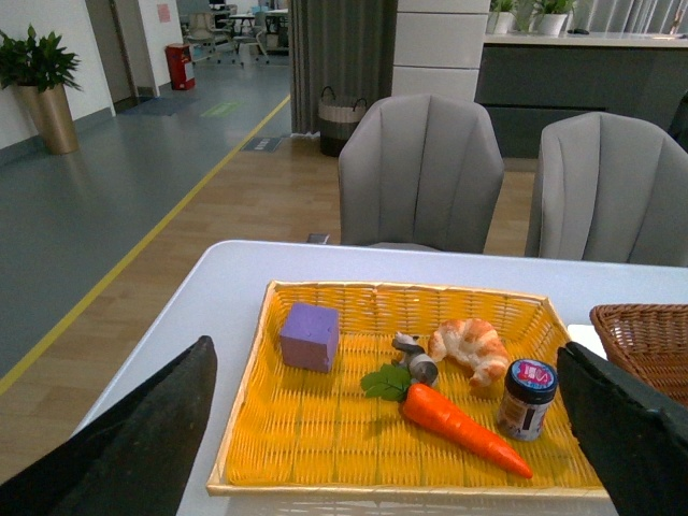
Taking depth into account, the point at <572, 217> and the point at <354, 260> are 59.4 cm apart.
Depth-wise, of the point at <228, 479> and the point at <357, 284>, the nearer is the point at <228, 479>.
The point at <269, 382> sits 50.1 cm from the camera.
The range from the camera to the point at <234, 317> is 66.1 cm.
